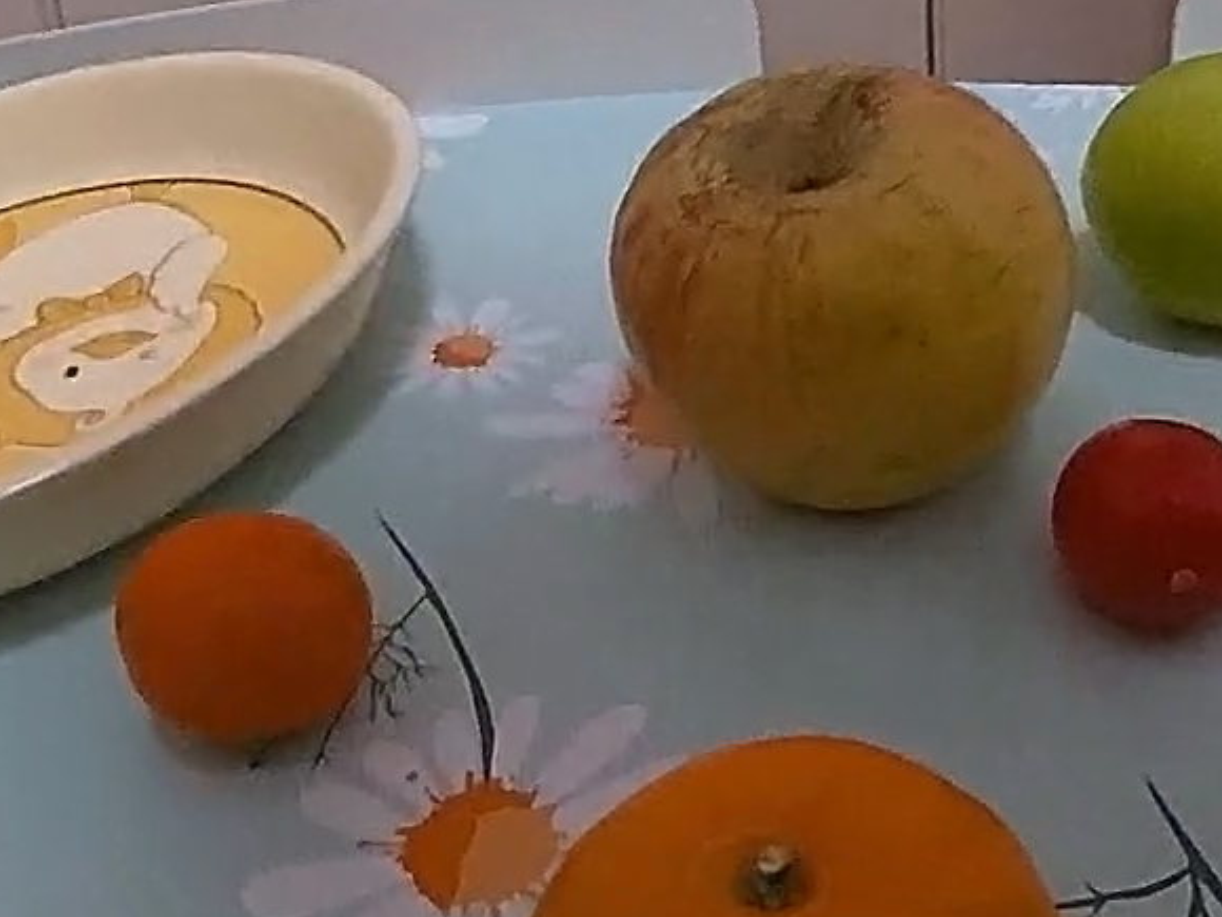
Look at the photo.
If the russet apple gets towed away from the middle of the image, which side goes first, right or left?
Right.

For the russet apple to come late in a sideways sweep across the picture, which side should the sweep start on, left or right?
Left.

